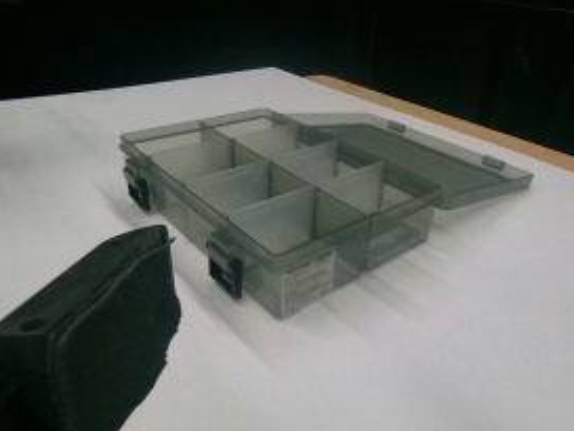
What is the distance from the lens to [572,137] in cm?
171.7

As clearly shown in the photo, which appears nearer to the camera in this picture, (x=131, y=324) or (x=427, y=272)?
(x=131, y=324)

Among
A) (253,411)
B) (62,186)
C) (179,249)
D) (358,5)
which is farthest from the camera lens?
(358,5)

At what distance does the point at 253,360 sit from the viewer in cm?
21.5

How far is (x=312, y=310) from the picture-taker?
245 millimetres

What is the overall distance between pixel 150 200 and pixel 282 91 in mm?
337

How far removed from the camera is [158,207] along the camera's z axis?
1.071 feet

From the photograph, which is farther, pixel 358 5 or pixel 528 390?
pixel 358 5

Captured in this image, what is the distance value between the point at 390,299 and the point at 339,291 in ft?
0.094

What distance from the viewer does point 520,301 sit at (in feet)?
0.822

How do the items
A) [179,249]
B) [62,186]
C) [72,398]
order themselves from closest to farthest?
[72,398] < [179,249] < [62,186]

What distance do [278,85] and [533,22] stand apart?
0.800 metres

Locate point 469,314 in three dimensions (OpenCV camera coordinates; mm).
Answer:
(100, 54, 241)

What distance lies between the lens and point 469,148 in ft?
1.498

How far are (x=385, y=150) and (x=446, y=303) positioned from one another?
21.2cm

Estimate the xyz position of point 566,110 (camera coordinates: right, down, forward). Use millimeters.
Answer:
(1102, -416, 1685)

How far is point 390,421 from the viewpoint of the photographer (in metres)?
0.186

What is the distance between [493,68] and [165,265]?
1551 millimetres

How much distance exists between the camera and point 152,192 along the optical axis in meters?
0.322

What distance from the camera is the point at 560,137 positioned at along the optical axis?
173.6 cm

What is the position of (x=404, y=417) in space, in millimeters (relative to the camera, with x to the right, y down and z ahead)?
(50, 85, 188)

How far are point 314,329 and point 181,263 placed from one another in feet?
0.307

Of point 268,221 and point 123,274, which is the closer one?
point 123,274
